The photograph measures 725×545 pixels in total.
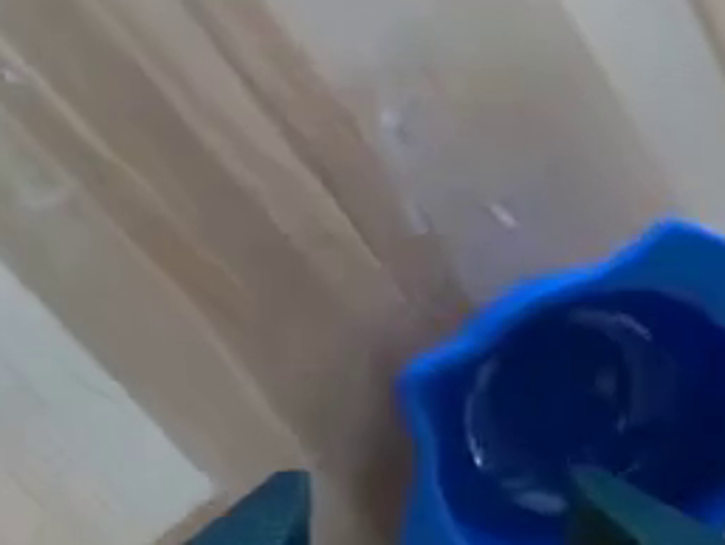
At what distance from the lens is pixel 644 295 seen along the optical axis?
0.422 feet

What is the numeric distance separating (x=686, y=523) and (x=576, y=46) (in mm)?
79

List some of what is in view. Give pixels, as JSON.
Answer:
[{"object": "purple cup", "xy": [588, 450]}]

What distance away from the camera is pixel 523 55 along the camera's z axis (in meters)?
0.140

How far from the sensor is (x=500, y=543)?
0.460ft

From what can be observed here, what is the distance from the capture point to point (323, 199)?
14.1 cm

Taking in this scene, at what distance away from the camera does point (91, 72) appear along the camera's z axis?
0.132 metres

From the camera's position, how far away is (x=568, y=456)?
148 mm

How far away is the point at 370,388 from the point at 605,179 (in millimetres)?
50

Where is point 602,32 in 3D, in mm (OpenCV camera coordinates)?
(36, -36, 141)

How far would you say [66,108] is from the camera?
13.3 centimetres

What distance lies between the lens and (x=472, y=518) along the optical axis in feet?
0.455

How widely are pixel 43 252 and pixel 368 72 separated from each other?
55mm

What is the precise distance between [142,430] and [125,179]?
4.0cm

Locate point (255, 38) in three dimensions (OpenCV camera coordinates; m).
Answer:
(-0.015, -0.033, 0.134)
